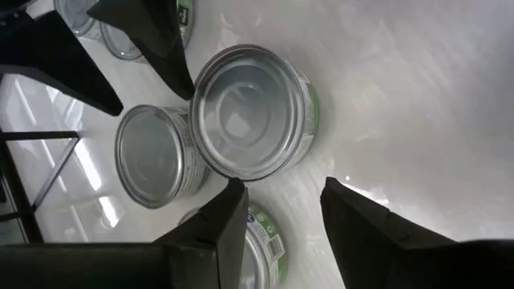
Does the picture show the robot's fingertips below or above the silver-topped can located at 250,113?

Below.

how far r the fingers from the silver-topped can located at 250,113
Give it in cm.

About 6.4cm.

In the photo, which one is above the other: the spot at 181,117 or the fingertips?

The spot at 181,117.

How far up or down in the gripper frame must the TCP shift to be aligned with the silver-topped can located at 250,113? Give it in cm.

2.1cm up.

